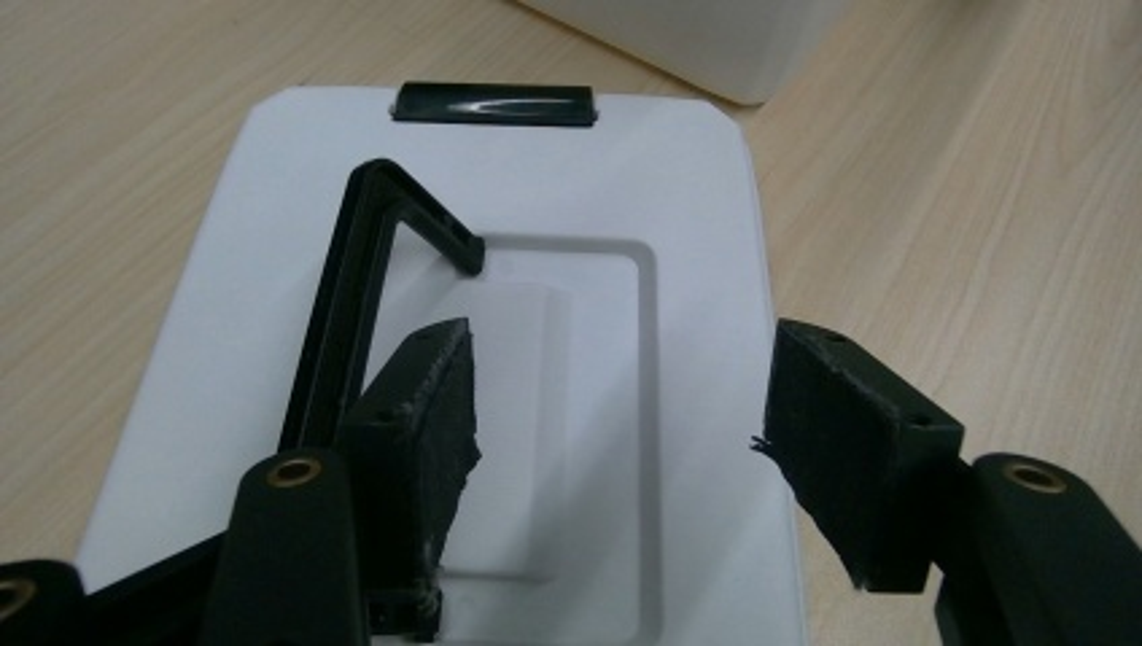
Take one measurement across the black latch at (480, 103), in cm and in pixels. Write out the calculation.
True size ≈ 6.7 cm
Edge pixels: (397, 101), (594, 106)
Apparent size = √((594 - 397)² + (106 - 101)²) = 197 px
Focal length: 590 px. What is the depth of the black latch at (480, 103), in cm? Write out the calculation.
Distance from the camera = focal length × true size / apparent size = 590 × 6.7 / 197 = 20.1 cm
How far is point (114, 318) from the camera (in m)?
0.197
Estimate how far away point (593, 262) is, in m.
0.178
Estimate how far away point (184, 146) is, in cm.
22.9
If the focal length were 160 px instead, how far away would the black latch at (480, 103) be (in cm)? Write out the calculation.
Distance from the camera = focal length × true size / apparent size = 160 × 6.7 / 197 = 5.4 cm
